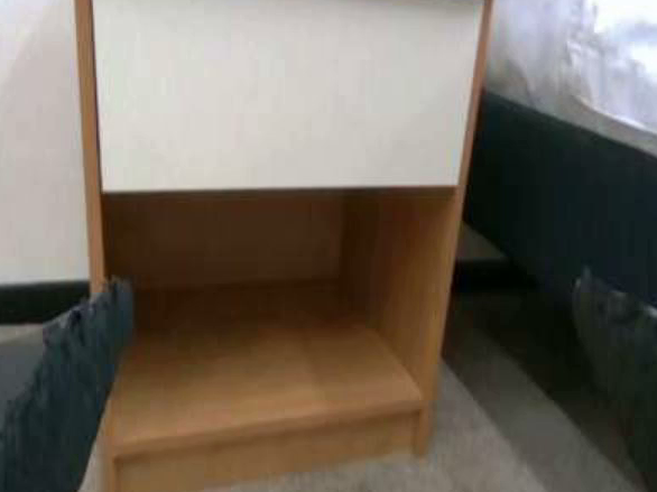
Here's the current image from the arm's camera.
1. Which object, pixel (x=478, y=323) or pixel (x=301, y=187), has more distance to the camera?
pixel (x=478, y=323)
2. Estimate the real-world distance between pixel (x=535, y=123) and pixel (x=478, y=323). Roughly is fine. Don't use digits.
thirty-eight centimetres
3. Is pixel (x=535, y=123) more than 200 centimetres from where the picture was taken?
nope
